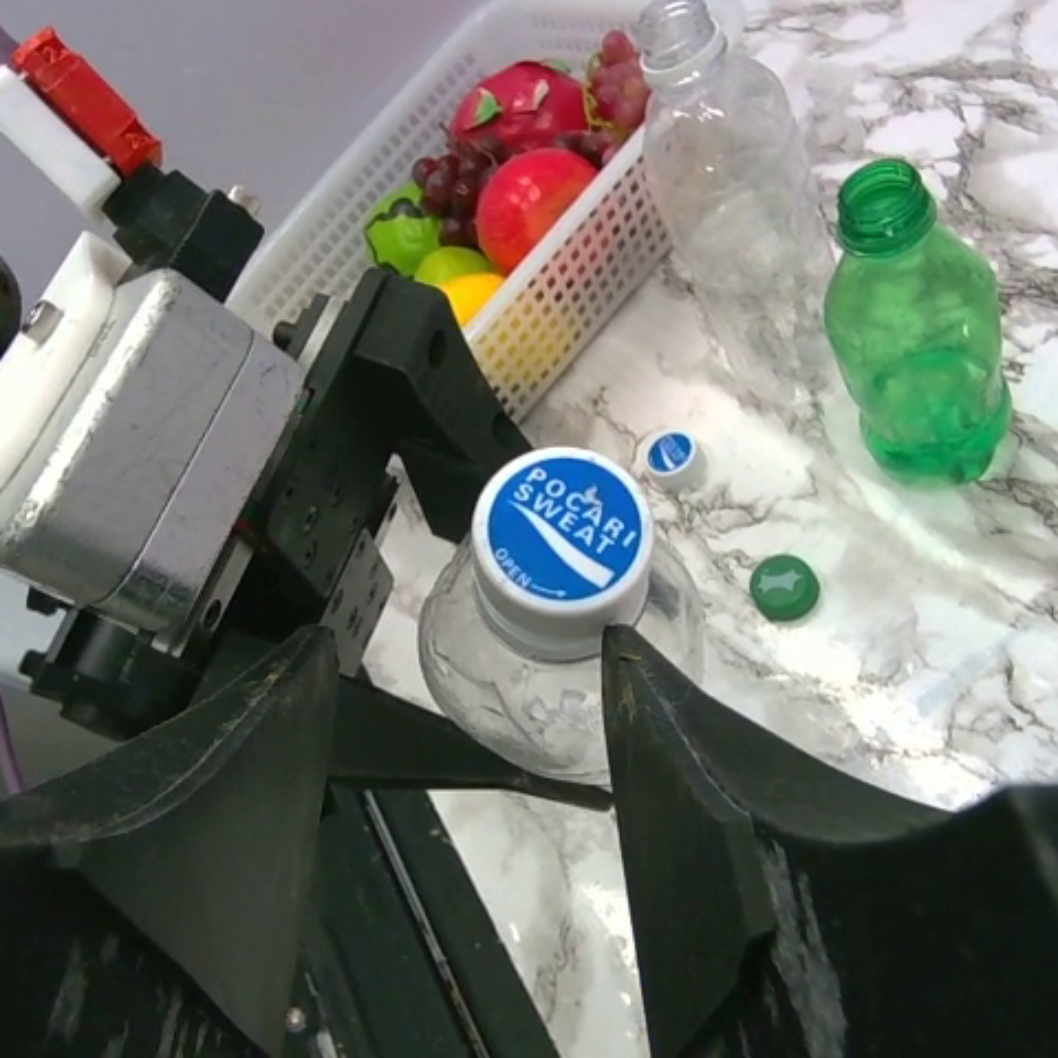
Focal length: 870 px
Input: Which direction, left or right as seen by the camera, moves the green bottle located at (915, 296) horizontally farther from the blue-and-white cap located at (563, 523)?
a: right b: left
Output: a: right
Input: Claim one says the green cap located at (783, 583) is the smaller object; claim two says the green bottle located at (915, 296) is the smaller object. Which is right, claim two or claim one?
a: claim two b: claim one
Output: b: claim one
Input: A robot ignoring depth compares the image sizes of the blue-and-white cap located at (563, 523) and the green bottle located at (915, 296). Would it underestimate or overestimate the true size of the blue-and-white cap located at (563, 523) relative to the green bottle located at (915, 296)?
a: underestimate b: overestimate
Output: b: overestimate
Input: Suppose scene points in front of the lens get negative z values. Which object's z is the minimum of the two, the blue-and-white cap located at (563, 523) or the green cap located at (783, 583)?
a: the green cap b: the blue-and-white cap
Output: a: the green cap
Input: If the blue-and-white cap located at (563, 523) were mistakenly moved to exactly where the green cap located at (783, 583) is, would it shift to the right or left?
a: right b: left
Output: a: right
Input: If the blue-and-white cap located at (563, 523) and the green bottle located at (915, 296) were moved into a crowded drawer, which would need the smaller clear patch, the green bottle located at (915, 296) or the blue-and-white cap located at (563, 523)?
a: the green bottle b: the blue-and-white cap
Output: b: the blue-and-white cap
